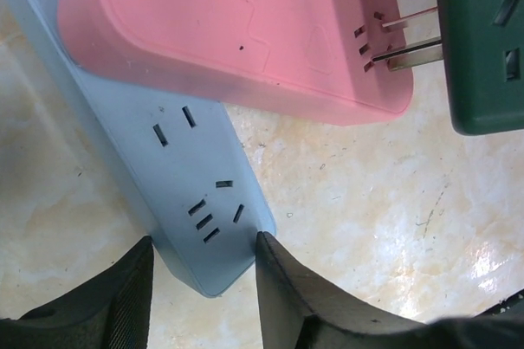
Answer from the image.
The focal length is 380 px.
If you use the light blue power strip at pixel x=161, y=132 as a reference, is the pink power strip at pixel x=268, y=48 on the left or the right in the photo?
Right
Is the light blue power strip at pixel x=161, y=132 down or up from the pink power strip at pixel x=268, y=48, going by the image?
Down
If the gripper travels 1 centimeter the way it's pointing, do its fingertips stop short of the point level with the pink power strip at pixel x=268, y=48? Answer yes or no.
Yes
